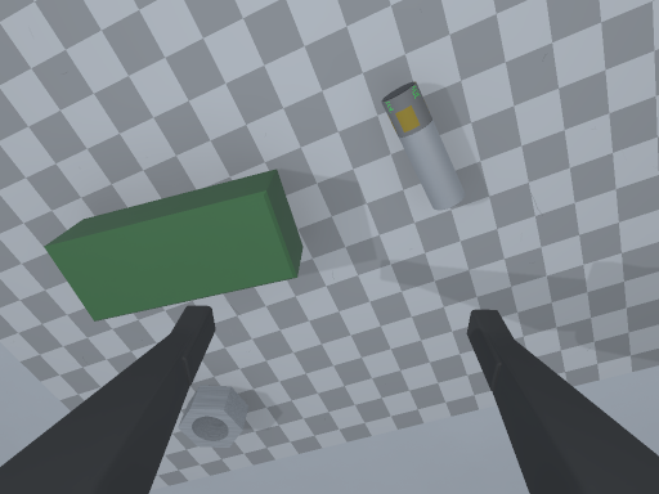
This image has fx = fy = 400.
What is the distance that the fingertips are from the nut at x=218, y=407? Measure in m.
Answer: ~0.124 m
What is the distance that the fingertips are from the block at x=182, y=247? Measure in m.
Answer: ~0.070 m
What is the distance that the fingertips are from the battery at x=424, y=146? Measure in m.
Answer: ~0.073 m
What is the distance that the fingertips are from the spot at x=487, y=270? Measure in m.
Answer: ~0.093 m
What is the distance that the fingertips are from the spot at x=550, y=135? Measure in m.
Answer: ~0.114 m
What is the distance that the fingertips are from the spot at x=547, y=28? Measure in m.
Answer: ~0.129 m
